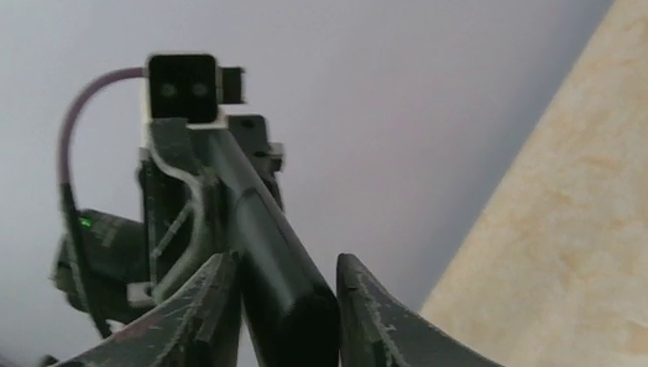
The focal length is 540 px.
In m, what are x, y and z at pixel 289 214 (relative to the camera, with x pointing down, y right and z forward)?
(0.045, -0.050, 0.777)

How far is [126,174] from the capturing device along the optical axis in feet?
2.397

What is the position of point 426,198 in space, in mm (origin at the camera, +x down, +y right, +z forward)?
(22, 151, 803)

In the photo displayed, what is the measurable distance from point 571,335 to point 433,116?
14.52 inches

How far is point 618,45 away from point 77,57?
2.244 ft

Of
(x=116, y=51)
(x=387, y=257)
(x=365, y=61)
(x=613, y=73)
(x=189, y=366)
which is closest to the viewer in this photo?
(x=189, y=366)

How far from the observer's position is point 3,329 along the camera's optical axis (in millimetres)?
748

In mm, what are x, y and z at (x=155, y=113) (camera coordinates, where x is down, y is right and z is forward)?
(-41, -98, 305)

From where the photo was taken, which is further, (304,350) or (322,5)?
(322,5)

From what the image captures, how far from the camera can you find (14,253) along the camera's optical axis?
28.66 inches

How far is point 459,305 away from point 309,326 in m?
0.626

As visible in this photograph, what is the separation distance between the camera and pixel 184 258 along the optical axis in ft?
0.674

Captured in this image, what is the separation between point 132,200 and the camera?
2.421ft

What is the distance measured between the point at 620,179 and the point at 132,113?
59.0 centimetres

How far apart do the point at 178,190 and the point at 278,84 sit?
50.2 cm

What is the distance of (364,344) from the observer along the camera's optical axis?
85mm

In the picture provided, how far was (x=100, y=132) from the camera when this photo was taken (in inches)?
28.09

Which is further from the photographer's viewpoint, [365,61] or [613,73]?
[365,61]

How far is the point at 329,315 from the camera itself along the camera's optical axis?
10.9 cm

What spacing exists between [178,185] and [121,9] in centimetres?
52.4

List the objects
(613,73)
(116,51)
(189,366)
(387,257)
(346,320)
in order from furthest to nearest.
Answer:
1. (387,257)
2. (116,51)
3. (613,73)
4. (346,320)
5. (189,366)

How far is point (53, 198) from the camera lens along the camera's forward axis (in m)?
0.721

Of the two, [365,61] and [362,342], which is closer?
[362,342]
